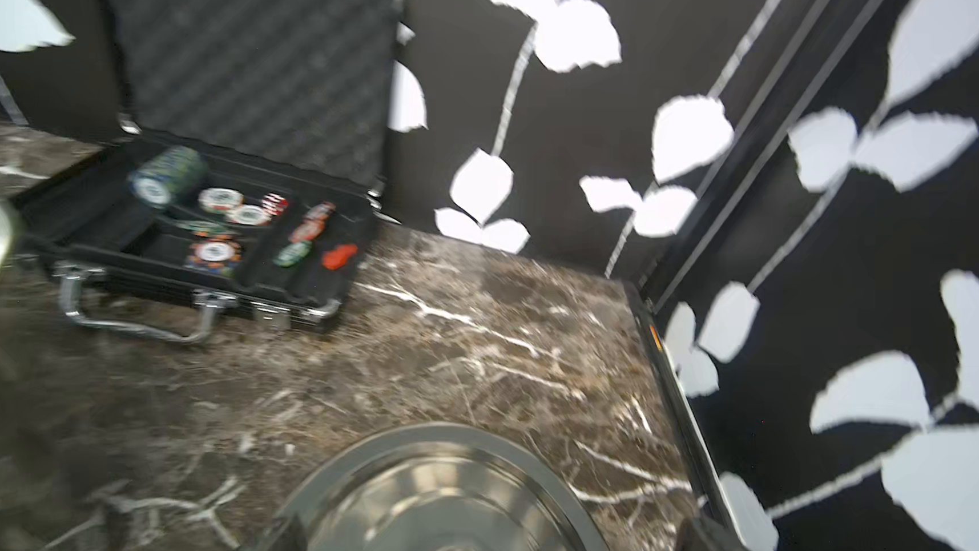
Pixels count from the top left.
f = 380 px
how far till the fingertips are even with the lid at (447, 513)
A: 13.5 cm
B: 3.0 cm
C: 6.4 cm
A
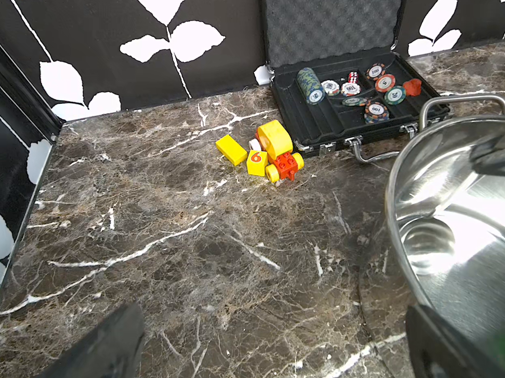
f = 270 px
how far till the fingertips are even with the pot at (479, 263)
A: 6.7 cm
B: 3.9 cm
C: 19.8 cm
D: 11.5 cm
C
